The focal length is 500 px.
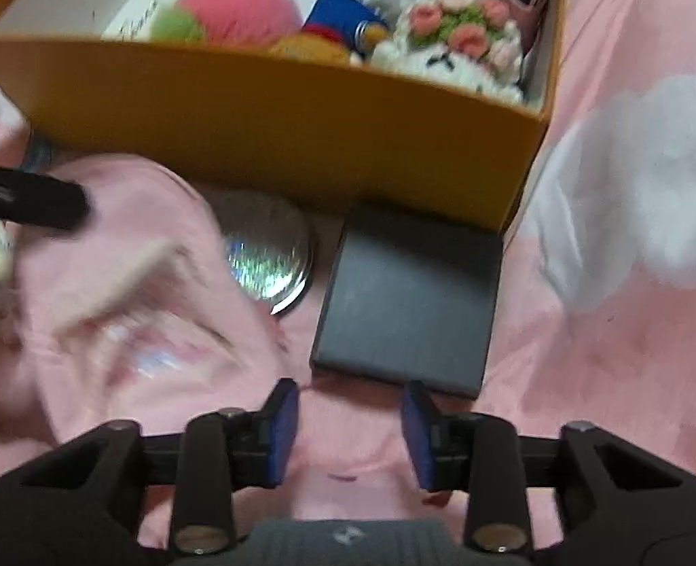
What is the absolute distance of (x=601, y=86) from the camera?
235 millimetres

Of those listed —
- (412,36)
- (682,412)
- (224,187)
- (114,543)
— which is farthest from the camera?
(224,187)

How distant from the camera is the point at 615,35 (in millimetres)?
234

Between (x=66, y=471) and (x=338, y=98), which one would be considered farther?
(x=338, y=98)

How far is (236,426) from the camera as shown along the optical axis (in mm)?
95

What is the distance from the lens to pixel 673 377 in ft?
0.565

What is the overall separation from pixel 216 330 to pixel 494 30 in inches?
7.28

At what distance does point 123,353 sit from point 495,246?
6.30 inches

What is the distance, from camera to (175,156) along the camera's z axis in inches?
10.11

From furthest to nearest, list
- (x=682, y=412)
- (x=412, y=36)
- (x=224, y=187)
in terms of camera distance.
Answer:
(x=224, y=187) > (x=412, y=36) > (x=682, y=412)

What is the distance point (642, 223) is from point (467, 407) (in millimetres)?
112

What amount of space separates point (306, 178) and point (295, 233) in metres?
0.030

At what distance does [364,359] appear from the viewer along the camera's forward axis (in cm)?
20.4

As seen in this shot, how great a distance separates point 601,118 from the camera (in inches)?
8.86

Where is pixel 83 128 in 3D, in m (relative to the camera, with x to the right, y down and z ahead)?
(-0.154, -0.089, 0.258)

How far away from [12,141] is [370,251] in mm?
250

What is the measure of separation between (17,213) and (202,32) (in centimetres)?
14.4

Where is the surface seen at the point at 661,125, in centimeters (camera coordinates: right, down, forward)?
(13.7, -6.8, 18.5)

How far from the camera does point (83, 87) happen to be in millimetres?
215

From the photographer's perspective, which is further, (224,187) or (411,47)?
(224,187)

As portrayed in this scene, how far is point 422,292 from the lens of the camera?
0.700ft

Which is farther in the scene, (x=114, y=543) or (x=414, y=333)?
(x=414, y=333)

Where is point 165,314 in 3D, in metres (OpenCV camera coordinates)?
(-0.067, 0.012, 0.178)
